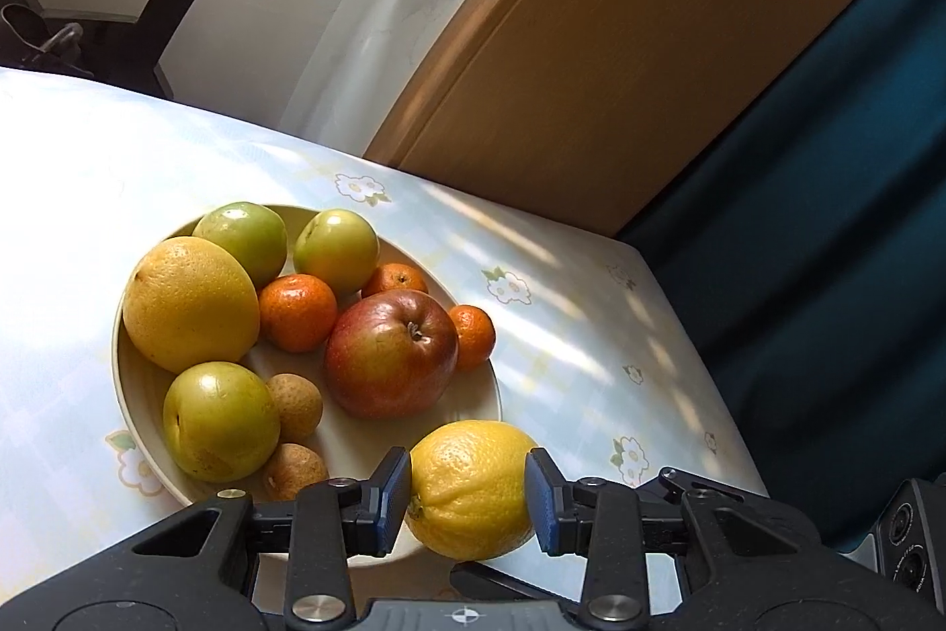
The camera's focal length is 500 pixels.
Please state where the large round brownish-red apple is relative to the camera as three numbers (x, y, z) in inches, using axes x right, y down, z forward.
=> -1.2, 0.1, 8.2
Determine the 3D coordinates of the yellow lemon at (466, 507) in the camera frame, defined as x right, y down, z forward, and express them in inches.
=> 0.0, 2.0, 6.0
